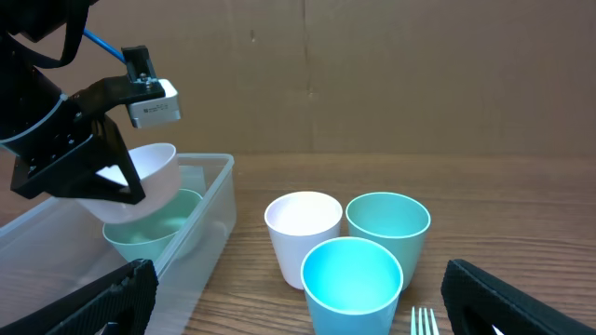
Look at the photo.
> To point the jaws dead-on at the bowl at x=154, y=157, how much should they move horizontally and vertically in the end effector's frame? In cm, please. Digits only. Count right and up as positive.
[-18.6, -8.2]
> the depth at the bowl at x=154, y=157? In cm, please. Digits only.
39.3
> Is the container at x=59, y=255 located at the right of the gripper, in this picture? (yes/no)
no
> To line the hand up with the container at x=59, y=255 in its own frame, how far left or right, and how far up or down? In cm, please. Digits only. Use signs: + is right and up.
[-26.3, -15.7]
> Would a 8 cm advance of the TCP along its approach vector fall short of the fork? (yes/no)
yes
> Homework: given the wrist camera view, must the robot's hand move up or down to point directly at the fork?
down
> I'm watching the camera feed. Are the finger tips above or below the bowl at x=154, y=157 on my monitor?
below
